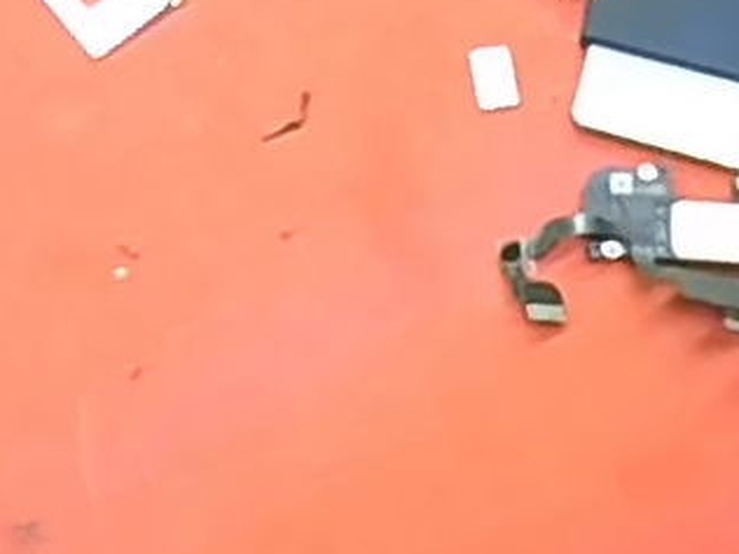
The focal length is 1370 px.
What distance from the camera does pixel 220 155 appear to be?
23.7cm

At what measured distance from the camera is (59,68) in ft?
0.79

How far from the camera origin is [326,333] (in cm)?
22.9

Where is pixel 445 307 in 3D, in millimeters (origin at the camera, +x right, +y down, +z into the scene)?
(13, 5, 232)

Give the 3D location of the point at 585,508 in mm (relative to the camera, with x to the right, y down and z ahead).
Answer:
(35, 37, 225)

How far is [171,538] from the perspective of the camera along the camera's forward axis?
0.22 meters

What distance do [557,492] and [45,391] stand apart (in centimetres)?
8.5

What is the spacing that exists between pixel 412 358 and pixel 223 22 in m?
0.07

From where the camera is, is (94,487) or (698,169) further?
(698,169)

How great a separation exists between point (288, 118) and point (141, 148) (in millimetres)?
26

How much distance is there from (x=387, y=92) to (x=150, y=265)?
0.05m

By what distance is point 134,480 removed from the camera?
0.22 m

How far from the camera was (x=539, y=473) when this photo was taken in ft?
0.74

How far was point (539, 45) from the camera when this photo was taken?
9.70 inches

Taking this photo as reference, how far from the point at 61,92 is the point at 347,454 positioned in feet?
0.27

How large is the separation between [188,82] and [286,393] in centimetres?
5.9

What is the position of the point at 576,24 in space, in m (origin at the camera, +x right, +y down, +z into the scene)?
(0.037, -0.045, 0.247)

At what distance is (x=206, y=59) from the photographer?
242mm

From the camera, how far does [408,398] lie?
8.95 inches

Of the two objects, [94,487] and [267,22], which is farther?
[267,22]
